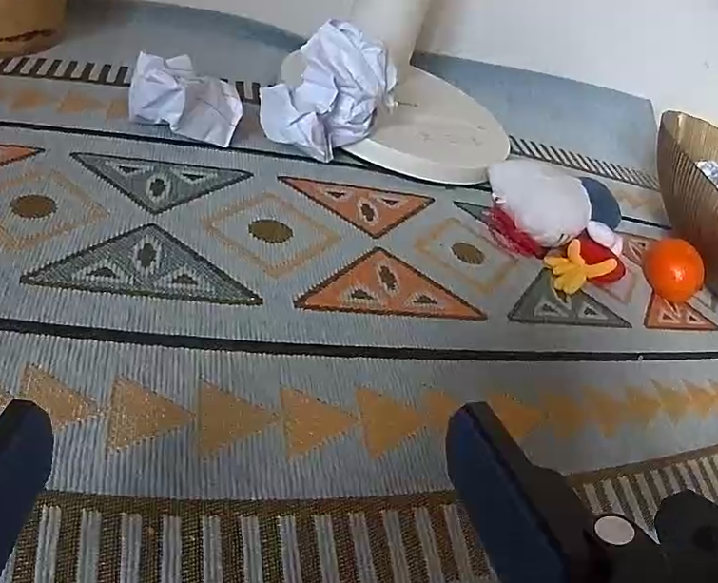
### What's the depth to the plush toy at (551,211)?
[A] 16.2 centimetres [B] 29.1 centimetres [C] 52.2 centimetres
B

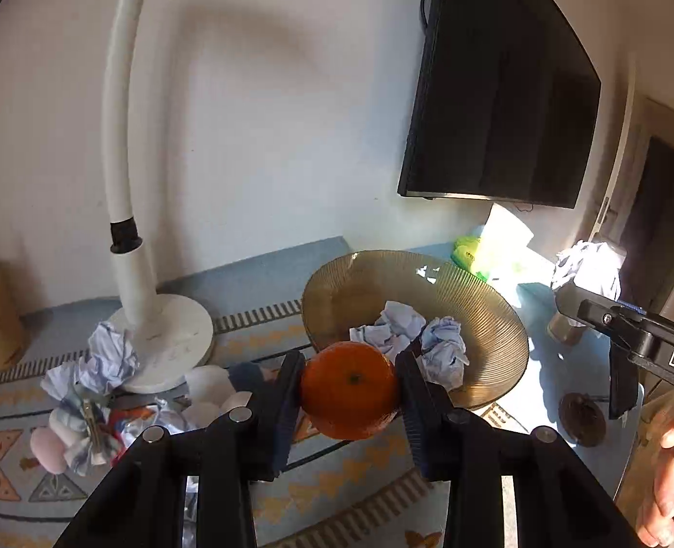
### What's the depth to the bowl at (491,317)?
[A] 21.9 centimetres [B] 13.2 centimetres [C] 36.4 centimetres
C

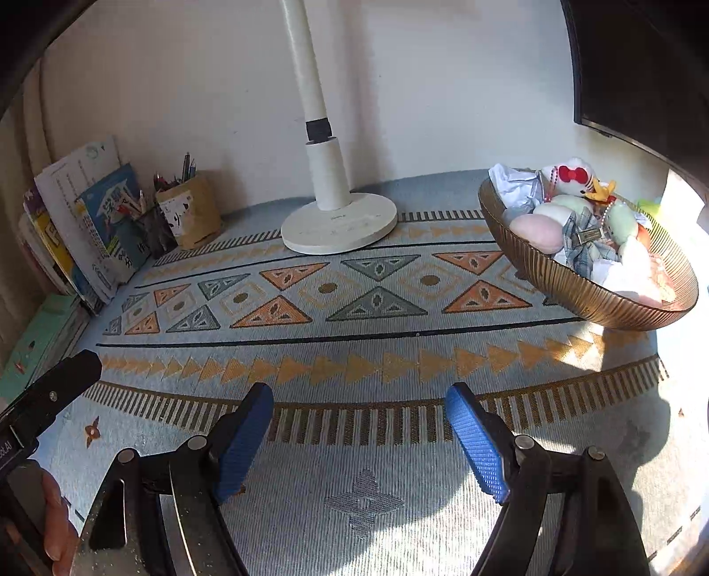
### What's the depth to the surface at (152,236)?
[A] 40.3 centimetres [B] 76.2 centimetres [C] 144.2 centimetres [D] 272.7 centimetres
A

